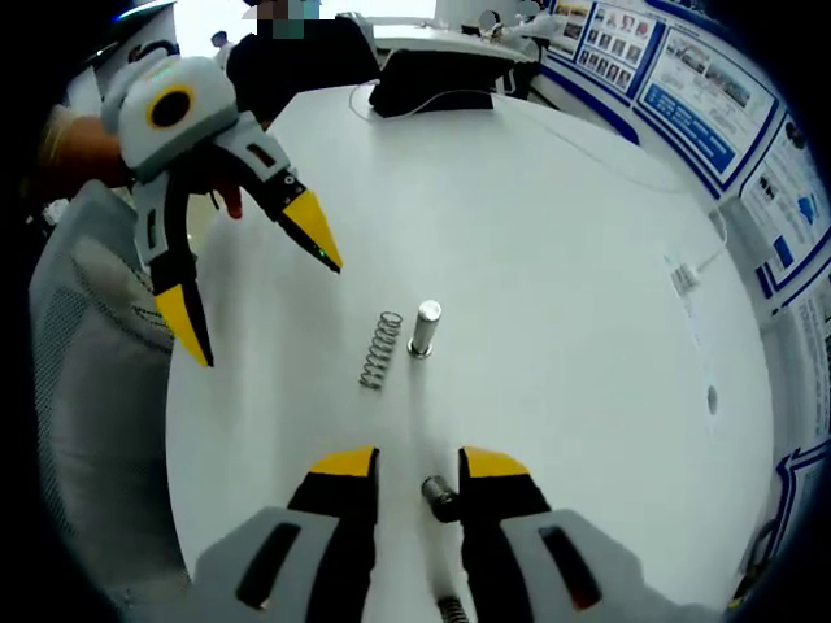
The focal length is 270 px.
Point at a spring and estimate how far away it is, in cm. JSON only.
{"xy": [377, 364], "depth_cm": 17.9}
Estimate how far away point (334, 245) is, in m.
0.145
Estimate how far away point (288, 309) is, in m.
0.191
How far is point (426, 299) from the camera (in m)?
0.205
